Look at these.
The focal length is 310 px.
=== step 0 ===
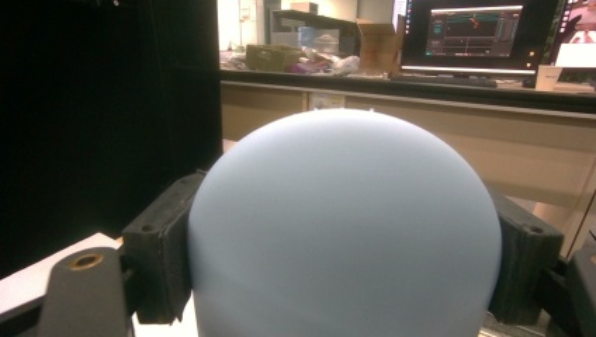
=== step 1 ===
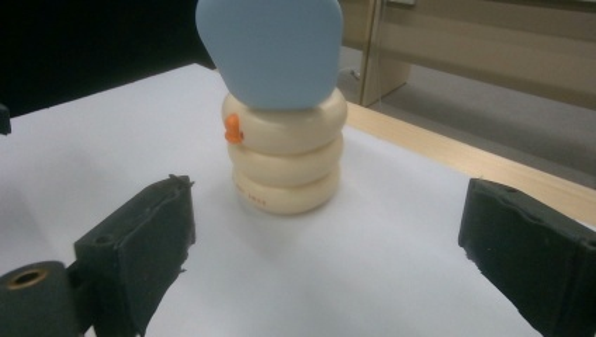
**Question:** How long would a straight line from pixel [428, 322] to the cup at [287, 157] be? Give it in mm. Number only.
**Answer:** 150

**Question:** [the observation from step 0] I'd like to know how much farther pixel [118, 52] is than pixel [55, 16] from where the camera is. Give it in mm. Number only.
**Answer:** 154

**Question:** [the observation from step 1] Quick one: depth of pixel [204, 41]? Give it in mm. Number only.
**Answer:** 159

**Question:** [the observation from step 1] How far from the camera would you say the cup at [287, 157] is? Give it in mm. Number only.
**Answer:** 237

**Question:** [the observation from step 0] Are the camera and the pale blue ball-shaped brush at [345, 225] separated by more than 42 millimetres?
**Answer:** yes

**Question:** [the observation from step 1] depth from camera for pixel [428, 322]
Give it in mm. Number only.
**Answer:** 202

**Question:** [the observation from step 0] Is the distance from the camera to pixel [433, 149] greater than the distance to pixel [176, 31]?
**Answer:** no

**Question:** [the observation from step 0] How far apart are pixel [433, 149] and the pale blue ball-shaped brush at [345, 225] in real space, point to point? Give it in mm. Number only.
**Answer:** 28

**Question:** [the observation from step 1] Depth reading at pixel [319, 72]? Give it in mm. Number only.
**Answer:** 180

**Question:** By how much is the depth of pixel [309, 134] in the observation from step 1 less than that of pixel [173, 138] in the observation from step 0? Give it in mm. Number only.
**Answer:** 1075

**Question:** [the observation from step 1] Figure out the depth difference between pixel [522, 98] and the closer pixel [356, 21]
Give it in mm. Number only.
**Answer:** 380

